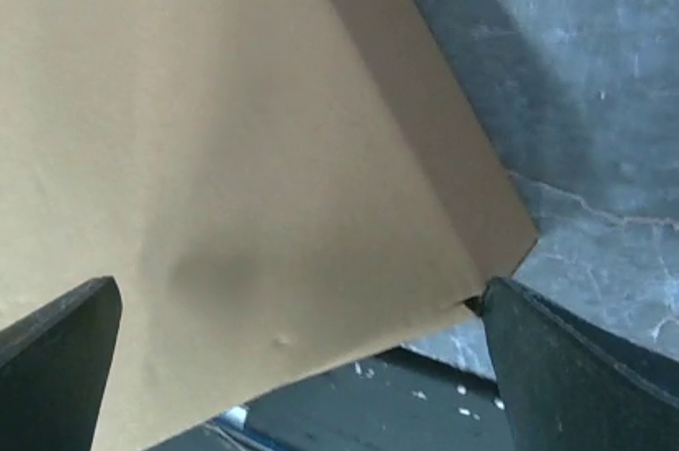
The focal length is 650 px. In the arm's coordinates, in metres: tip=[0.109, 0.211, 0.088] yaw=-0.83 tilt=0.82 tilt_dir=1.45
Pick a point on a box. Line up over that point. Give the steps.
Box: at (100, 35)
Spot straight below the gripper: (437, 209)
Gap right in the picture: about -0.060 m
Gap up in the picture: about 0.056 m
Picture right, in the arm's axes = (cos(yaw), sin(yaw)) = (cos(-0.83), sin(-0.83)) = (0.675, -0.738)
Picture up, in the arm's axes = (-sin(yaw), cos(yaw)) = (0.738, 0.675)
Move = gap right * picture right + gap up * picture up = -0.060 * (0.675, -0.738) + 0.056 * (0.738, 0.675) = (0.001, 0.082) m
Goal = tip + move = (0.109, 0.211) + (0.001, 0.082) = (0.110, 0.293) m
Length of the move = sqrt(0.001^2 + 0.082^2) = 0.082 m
Lined up already (within 0.02 m)? 0.082 >= 0.02, so no
